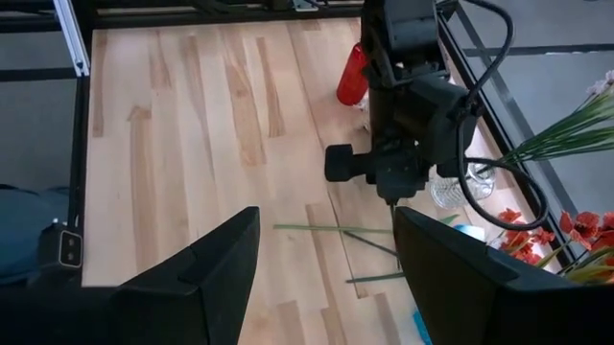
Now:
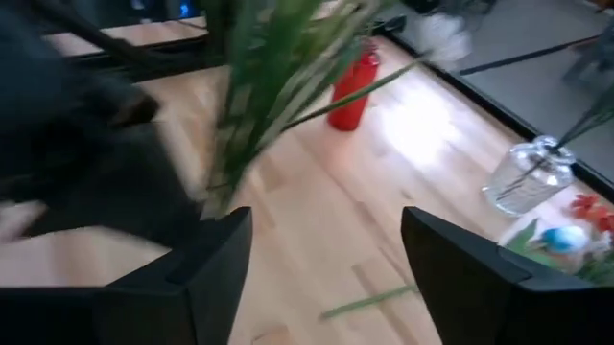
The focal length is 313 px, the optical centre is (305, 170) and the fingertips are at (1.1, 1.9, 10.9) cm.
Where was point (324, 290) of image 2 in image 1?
[281, 212]
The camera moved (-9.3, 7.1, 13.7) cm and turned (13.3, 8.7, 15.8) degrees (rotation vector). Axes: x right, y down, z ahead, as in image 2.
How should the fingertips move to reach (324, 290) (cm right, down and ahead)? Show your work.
Match in image 1: (281, 212)
Lens distortion: small
Corrected for the turn = (281, 212) rotated by (-13.3, -8.7, -15.8) degrees = (254, 303)
Shift in x = 254 - 324 = -70 px
Pixels from centre = 254 - 305 = -51 px
Depth = (focal length × move right - pixels from centre × move ahead) / shift = (313 × (-9.3) - (-51) × 13.7) / (-70) = (-2910.9 - (-698.7)) / (-70) = -2212.2 / (-70) = 31.6 cm
Right of the camera = (x - centre x) × depth / focal length = (324 - 305) × 31.6 / 313 = 1.9 cm
Down from the camera = (y - centre y) × depth / focal length = (290 - 170) × 31.6 / 313 = 12.1 cm
Offset = (right, down, depth) - fingertips = (1.9, 12.1, 31.6) - (1.1, 1.9, 10.9) = (0.8, 10.2, 20.7) cm
Would closing now pinch that exact spot? no
